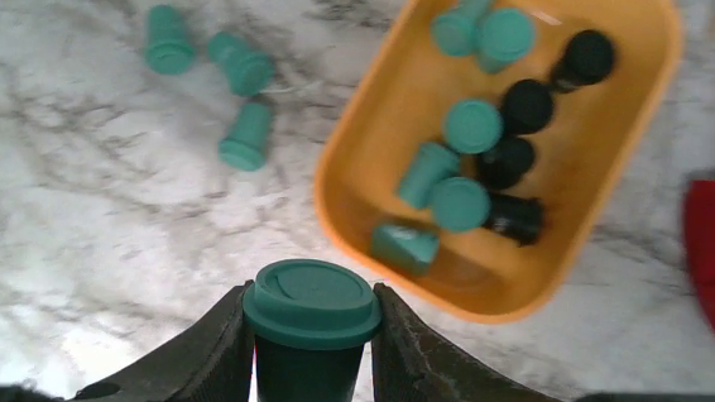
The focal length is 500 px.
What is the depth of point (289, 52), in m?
0.38
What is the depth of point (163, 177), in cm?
37.2
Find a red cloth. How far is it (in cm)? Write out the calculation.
Position in the image: (704, 199)
Endpoints: (702, 181), (702, 309)
Size in pixels = 309 − 181 = 128 px
True size ≈ 8.9 cm
Distance from the camera = focal length × true size ÷ size in pixels = 500 × 8.9 ÷ 128 = 34.8 cm
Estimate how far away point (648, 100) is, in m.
0.30
